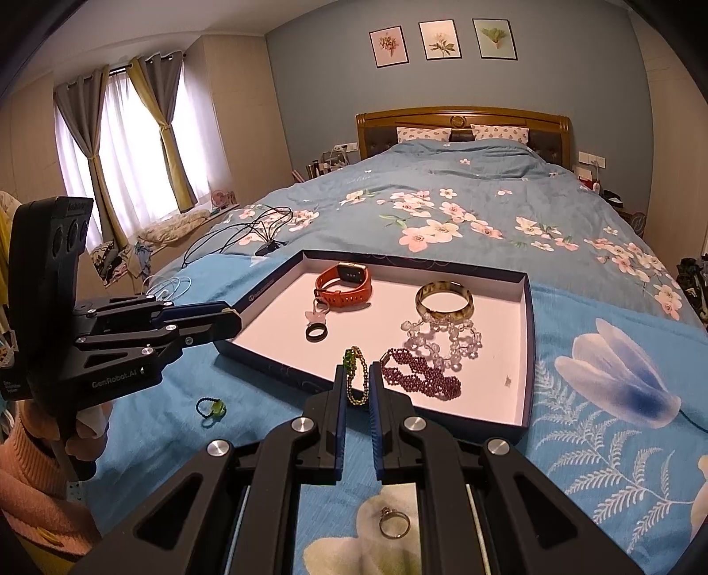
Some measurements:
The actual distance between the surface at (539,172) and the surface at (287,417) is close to 69 inches.
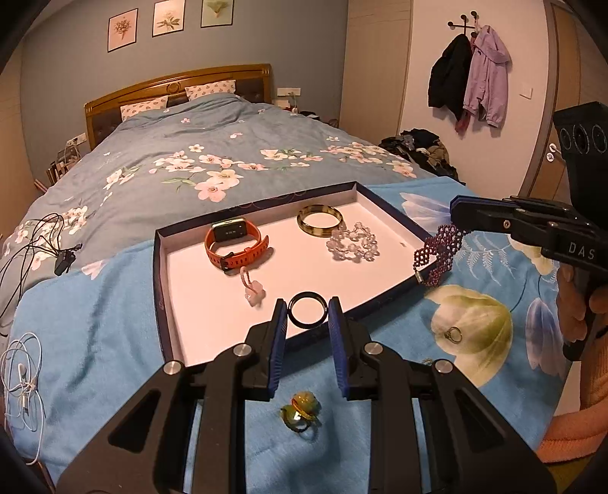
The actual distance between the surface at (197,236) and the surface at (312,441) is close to 10 inches.
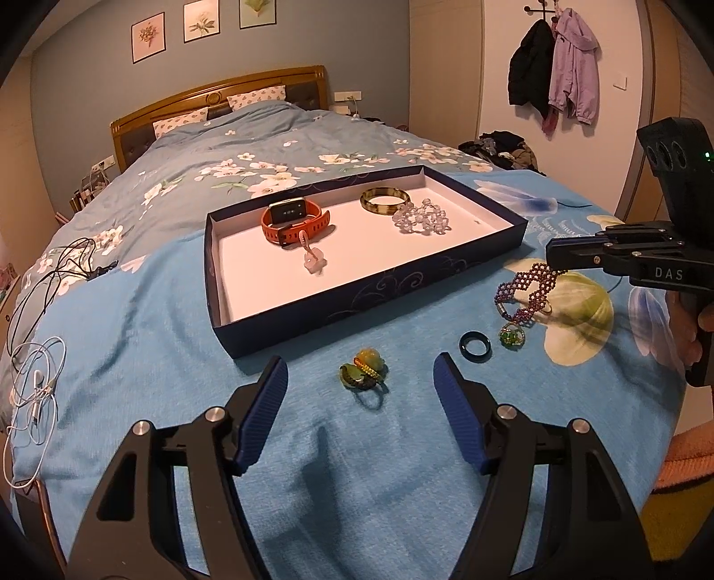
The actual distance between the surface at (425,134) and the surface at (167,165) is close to 87 inches.
